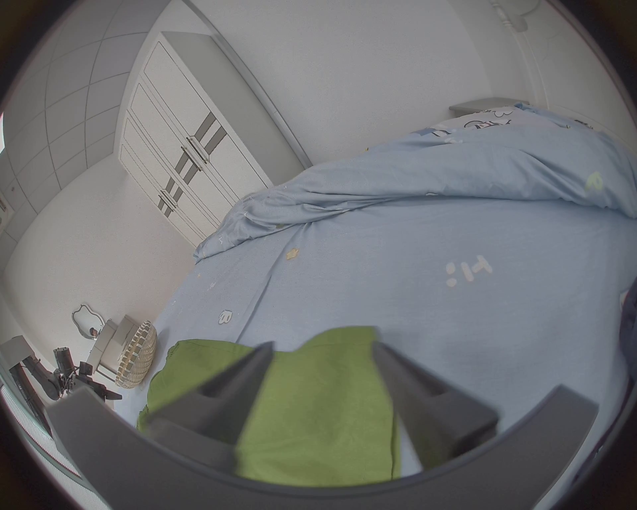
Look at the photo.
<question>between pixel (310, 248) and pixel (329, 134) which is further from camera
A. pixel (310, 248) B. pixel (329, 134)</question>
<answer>B</answer>
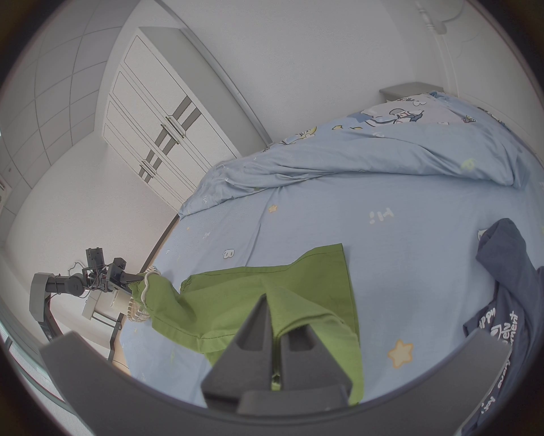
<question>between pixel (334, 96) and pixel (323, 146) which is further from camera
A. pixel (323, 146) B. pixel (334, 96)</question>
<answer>B</answer>
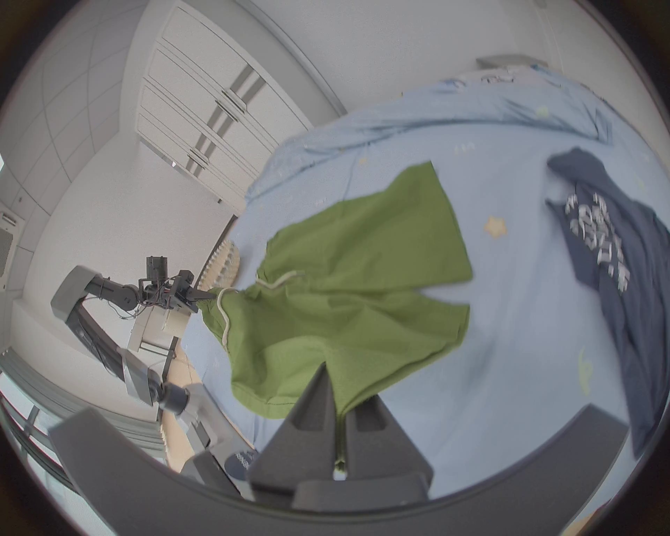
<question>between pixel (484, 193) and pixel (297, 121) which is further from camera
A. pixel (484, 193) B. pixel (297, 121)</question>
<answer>B</answer>
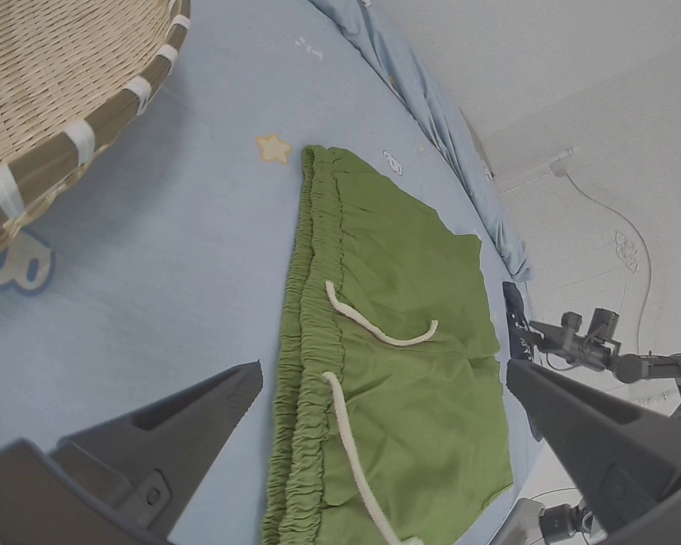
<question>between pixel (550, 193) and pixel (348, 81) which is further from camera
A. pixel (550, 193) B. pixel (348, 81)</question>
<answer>A</answer>
